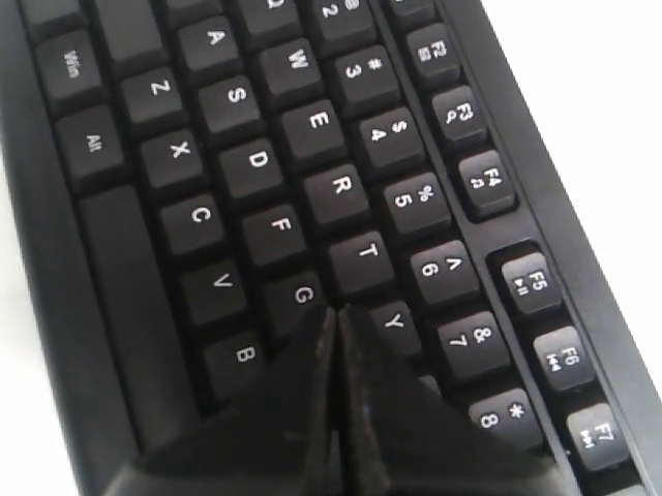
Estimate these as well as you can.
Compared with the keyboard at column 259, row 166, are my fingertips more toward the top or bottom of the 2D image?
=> Bottom.
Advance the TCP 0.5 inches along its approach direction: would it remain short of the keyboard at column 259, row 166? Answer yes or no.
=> Yes.
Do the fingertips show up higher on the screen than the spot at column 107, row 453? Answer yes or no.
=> Yes.
